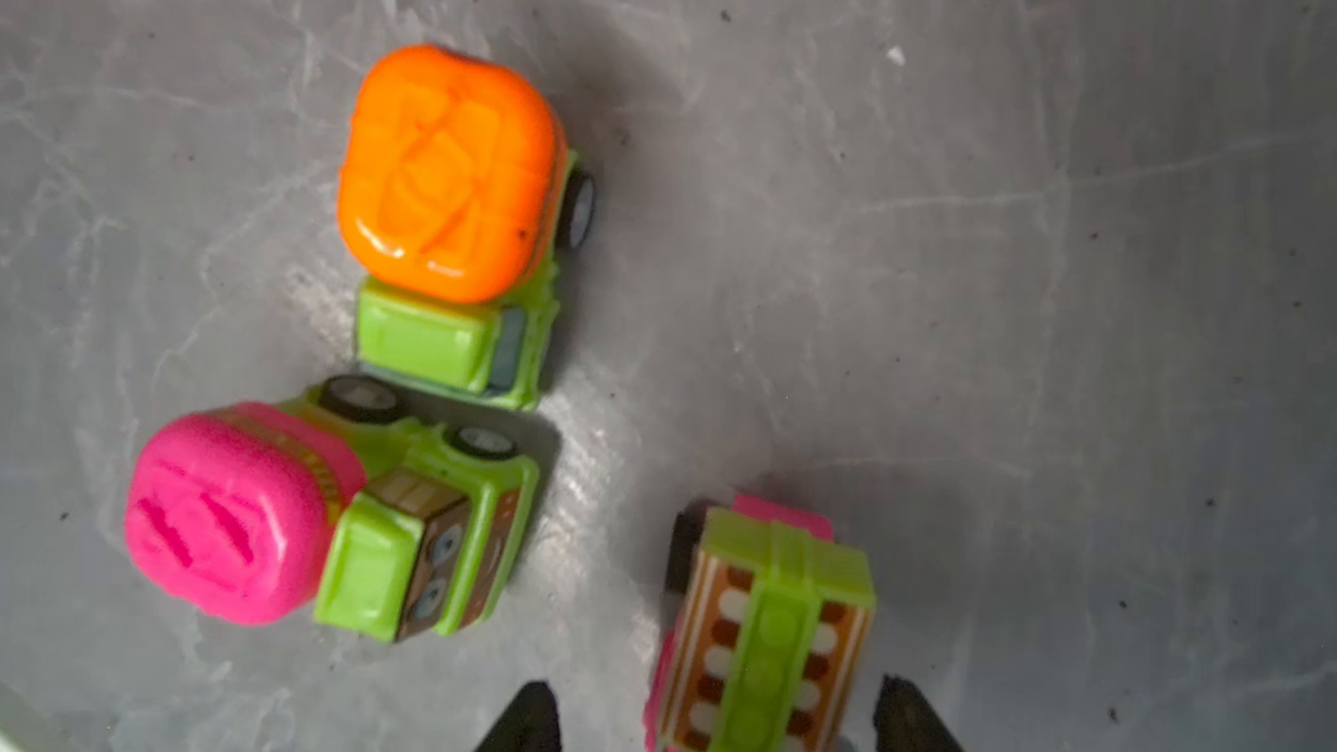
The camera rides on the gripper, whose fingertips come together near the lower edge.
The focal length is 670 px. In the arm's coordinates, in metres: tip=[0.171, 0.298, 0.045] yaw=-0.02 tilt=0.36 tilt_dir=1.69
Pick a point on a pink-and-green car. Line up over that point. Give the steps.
Pink-and-green car: pixel (761, 667)
Spot straight below the gripper: (708, 715)
Offset right in the picture ~ 0.007 m
Offset up in the picture ~ 0.009 m
Picture right, in the arm's axes = (cos(yaw), sin(yaw)) = (cos(-0.02), sin(-0.02)) = (1.000, -0.020)
Picture up, in the arm's axes = (-sin(yaw), cos(yaw)) = (0.020, 1.000)
Move = offset right * picture right + offset up * picture up = 0.007 * (1.000, -0.020) + 0.009 * (0.020, 1.000) = (0.007, 0.009) m
Target = tip + move = (0.171, 0.298) + (0.007, 0.009) = (0.178, 0.307) m
Distance to move = sqrt(0.007**2 + 0.009**2) = 0.011 m
Lined up to begin with (within 0.02 m)? 0.011 < 0.02, so yes
